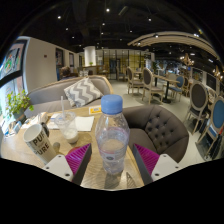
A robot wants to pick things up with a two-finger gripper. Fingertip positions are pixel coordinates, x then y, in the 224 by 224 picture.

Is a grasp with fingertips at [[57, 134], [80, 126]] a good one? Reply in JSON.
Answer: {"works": false, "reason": "slips"}

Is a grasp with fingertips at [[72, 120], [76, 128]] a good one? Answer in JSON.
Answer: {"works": false, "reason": "finger_hits_object"}

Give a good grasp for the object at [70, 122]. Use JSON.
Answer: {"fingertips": [[48, 112], [67, 102]]}

